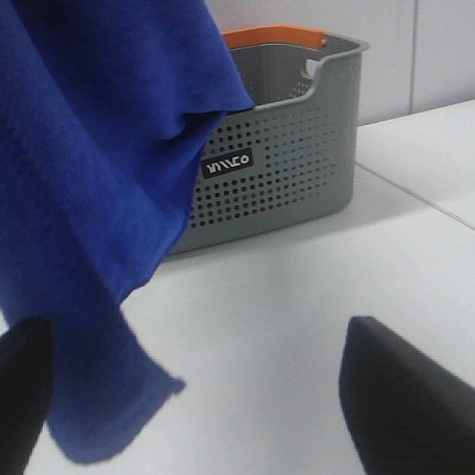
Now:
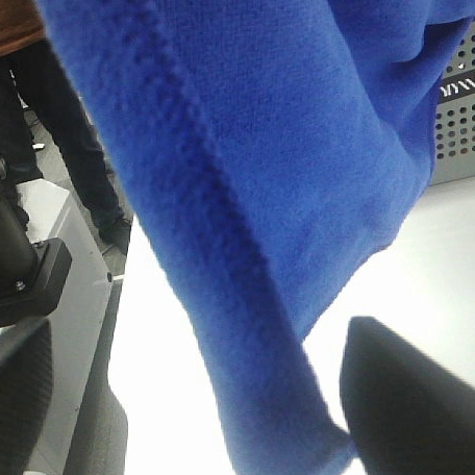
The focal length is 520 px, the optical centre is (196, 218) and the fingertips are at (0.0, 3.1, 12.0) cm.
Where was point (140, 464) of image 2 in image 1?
out of view
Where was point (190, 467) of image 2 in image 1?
out of view
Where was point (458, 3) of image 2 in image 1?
[200, 99]
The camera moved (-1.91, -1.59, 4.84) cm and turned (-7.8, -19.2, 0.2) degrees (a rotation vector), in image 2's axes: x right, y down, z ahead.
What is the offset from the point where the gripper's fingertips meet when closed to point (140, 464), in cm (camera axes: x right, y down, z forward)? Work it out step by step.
Match in image 1: out of view, so can't triangulate
Depth ≈ 34.2 cm
Right of the camera ≈ -3.6 cm
Down from the camera ≈ 16.0 cm
From the fingertips = (right, down, depth) - fingertips = (-3.6, 16.0, 34.2) - (0.0, 3.1, 12.0) = (-3.6, 12.9, 22.2) cm
Between the fingers? no
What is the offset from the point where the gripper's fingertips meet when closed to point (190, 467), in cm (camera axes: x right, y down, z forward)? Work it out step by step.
Match in image 1: out of view, so can't triangulate
Depth ≈ 33.1 cm
Right of the camera ≈ -0.4 cm
Down from the camera ≈ 15.7 cm
From the fingertips = (right, down, depth) - fingertips = (-0.4, 15.7, 33.1) - (0.0, 3.1, 12.0) = (-0.4, 12.6, 21.1) cm
Between the fingers? no
